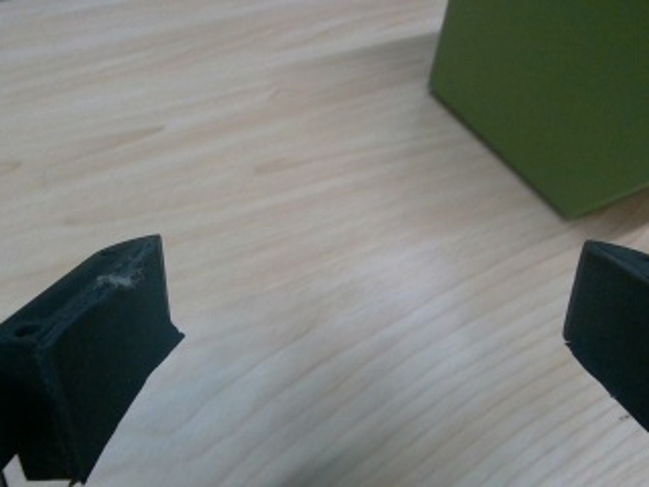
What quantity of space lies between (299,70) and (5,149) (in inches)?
6.73

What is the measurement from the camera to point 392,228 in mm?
204

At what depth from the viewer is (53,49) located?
0.286m

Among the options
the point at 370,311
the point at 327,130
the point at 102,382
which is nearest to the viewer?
the point at 102,382

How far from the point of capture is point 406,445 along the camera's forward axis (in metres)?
0.147

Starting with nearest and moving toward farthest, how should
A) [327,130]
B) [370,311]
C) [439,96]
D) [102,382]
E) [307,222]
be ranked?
[102,382] < [370,311] < [307,222] < [327,130] < [439,96]

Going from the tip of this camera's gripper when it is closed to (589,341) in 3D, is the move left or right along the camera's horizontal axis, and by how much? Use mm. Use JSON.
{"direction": "right", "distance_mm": 37}

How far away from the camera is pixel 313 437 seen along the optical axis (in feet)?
0.485

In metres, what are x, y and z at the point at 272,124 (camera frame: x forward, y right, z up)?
(0.248, -0.029, 0.067)

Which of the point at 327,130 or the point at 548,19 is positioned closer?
the point at 548,19

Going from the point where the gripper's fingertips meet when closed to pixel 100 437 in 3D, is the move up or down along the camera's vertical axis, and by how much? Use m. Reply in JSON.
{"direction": "down", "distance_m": 0.024}

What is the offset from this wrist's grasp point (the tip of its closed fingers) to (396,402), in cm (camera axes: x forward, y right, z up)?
(4.2, 1.5, -4.9)

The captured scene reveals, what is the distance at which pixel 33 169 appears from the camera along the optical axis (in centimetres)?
21.9

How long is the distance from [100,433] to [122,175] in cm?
17.4

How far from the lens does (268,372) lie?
0.161 meters

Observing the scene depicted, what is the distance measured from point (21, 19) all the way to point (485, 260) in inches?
13.65

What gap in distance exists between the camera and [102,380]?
7.1 cm

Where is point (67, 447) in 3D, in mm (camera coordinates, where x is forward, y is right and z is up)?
(64, -37, -30)

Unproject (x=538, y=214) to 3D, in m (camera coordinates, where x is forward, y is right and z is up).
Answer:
(0.213, 0.104, 0.014)

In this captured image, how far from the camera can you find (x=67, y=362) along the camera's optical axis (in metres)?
0.063

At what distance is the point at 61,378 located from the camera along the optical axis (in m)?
0.062

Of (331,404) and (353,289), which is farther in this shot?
(353,289)

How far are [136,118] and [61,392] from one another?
21.6 centimetres

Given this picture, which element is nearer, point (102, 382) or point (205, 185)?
point (102, 382)

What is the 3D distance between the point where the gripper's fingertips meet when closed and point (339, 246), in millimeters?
84

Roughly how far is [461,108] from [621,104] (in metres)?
0.092

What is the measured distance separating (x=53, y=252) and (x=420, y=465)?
0.170 metres
